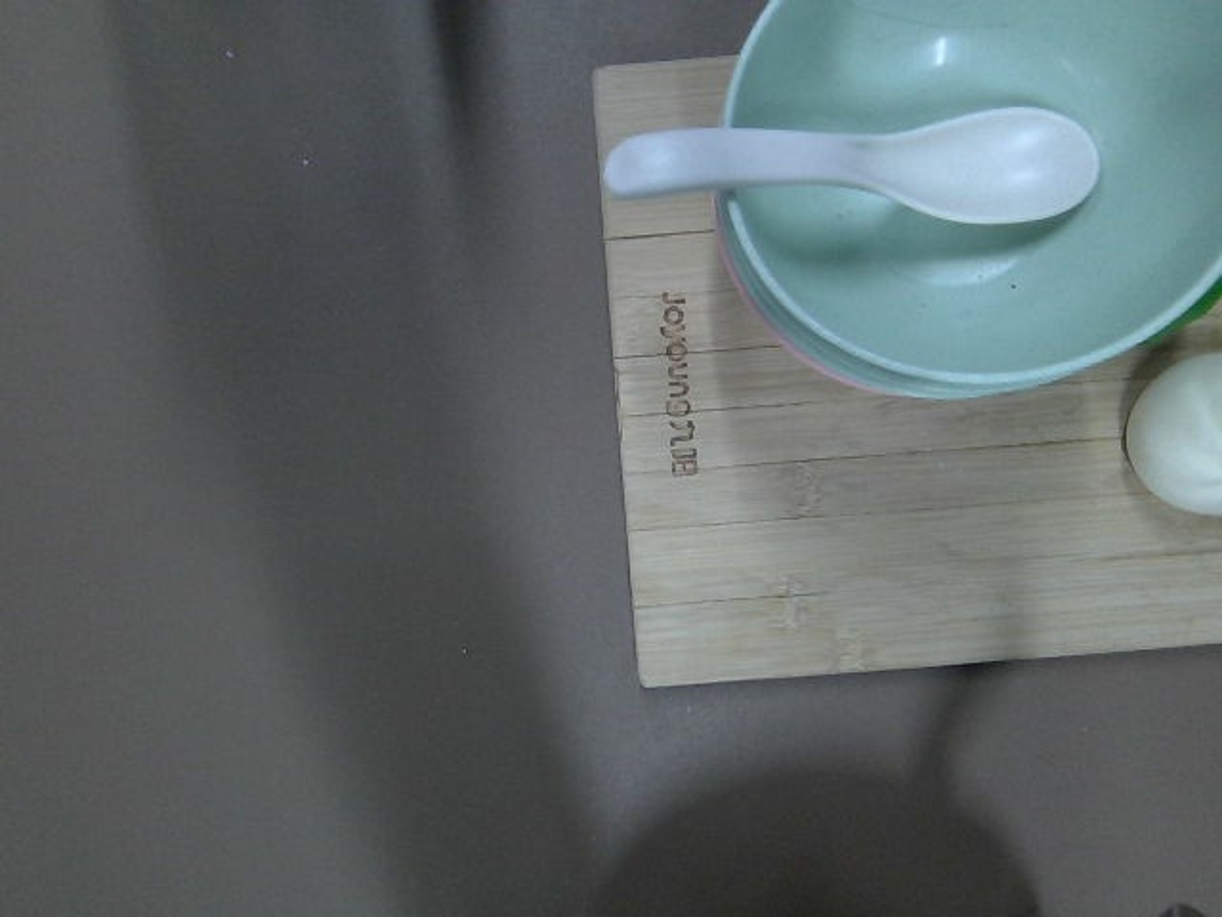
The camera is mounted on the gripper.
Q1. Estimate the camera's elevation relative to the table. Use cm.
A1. 35.5 cm.

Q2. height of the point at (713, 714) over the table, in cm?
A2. 0.0 cm.

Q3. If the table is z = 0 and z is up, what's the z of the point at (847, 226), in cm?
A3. 6.6 cm.

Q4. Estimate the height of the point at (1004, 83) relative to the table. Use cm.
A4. 7.3 cm.

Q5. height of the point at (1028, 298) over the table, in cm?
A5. 8.5 cm.

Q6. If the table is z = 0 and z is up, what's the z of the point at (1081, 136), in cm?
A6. 8.2 cm.

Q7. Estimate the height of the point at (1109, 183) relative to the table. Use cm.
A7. 8.4 cm.

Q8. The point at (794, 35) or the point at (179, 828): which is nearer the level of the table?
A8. The point at (179, 828).

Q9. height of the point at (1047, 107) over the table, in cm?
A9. 7.6 cm.

